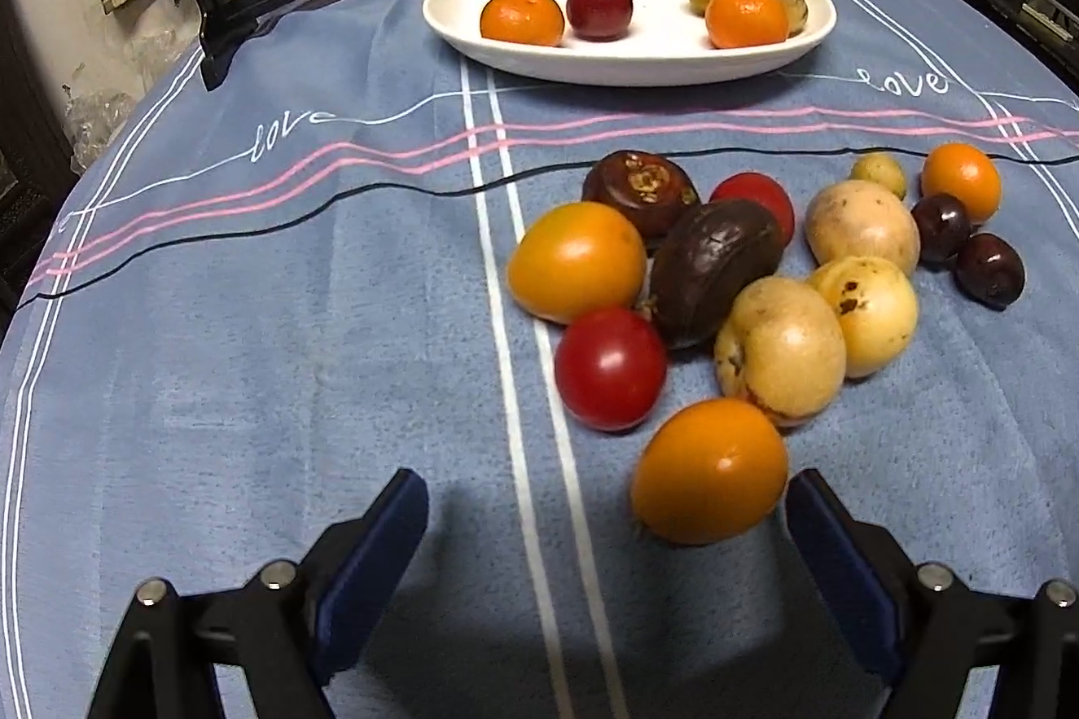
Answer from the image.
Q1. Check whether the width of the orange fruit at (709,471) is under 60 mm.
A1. yes

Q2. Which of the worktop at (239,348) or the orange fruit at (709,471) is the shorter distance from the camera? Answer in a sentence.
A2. In this photo, of the worktop at (239,348) and the orange fruit at (709,471), the one closer to the camera is the orange fruit.

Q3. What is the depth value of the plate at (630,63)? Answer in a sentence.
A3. The estimated depth of the plate at (630,63) from the camera is 191 mm.

